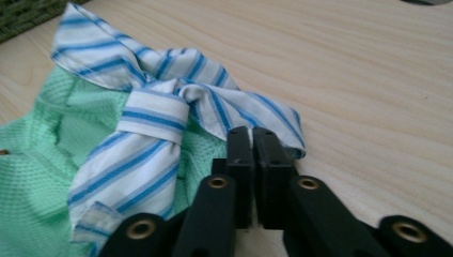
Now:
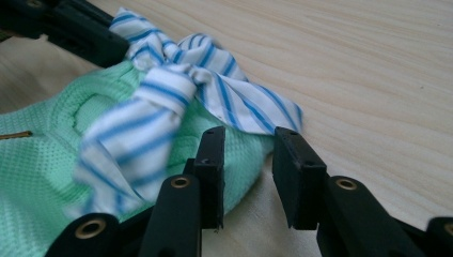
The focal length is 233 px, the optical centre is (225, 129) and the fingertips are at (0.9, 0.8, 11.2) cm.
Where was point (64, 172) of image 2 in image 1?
[44, 194]
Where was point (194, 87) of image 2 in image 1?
[187, 107]
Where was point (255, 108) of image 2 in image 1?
[253, 119]
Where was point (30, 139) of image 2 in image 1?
[5, 157]
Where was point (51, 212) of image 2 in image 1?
[27, 238]
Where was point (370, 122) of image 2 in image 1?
[374, 134]
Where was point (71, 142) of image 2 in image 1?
[52, 161]
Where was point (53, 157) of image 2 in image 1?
[32, 177]
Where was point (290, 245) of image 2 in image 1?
out of view
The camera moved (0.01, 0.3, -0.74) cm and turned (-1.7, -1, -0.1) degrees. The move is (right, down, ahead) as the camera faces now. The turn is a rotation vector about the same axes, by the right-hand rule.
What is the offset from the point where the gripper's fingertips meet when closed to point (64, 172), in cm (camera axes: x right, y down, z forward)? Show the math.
Match in image 1: (44, 194)
Lens distortion: small, but the shift is too small to rely on once the turn is undone
Depth ~ 11.5 cm
Right of the camera = (x - centre x) * depth / focal length = (64 - 225) * 11.5 / 233 = -7.9 cm
Down from the camera = (y - centre y) * depth / focal length = (172 - 129) * 11.5 / 233 = 2.1 cm
From the fingertips = (right, down, depth) - fingertips = (-7.9, 2.1, 11.5) - (0.9, 0.8, 11.2) = (-8.8, 1.3, 0.3) cm
Would the fingertips close on that exact spot? no
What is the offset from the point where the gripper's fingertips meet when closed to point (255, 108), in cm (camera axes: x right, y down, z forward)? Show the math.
Match in image 1: (253, 119)
Lens distortion: small
Corrected for the turn = (253, 119) rotated by (1.7, 1, 0.1) degrees = (257, 112)
Parallax in y = 112 - 108 = 4 px, too small to triangulate
Depth ~ 11.3 cm
Right of the camera = (x - centre x) * depth / focal length = (255 - 225) * 11.3 / 233 = 1.5 cm
Down from the camera = (y - centre y) * depth / focal length = (108 - 129) * 11.3 / 233 = -1.0 cm
From the fingertips = (right, down, depth) - fingertips = (1.5, -1.0, 11.3) - (0.9, 0.8, 11.2) = (0.6, -1.8, 0.1) cm
Would the fingertips close on that exact spot? maybe
